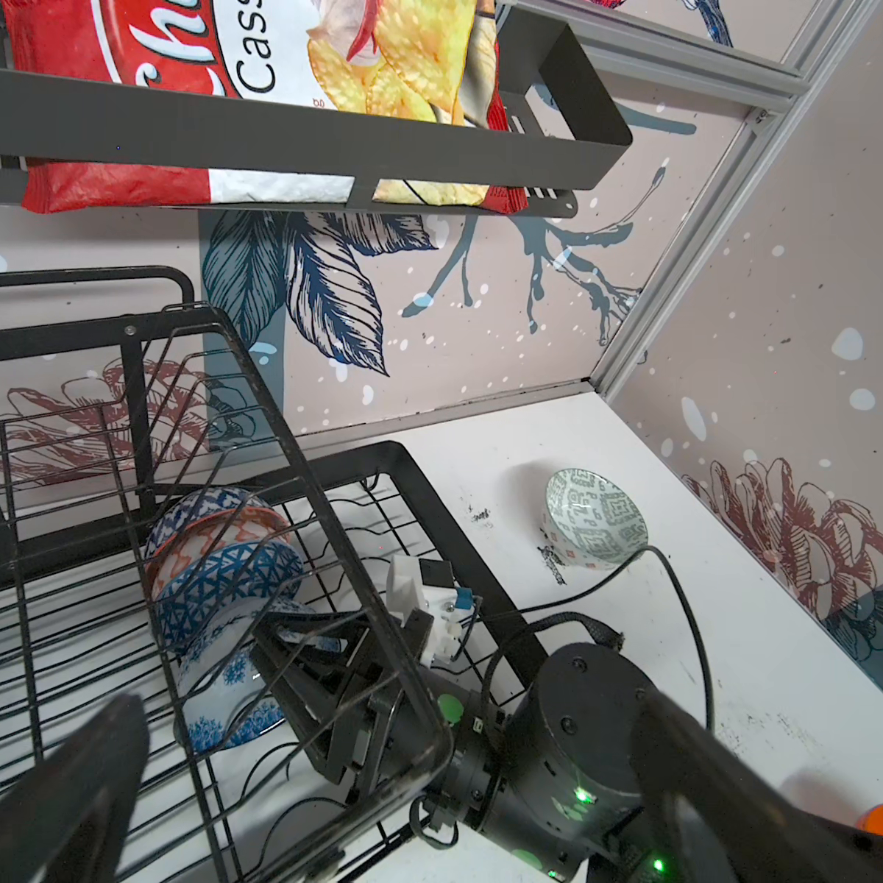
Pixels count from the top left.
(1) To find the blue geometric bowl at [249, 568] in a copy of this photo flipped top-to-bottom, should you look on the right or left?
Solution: left
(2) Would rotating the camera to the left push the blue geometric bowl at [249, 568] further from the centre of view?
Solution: no
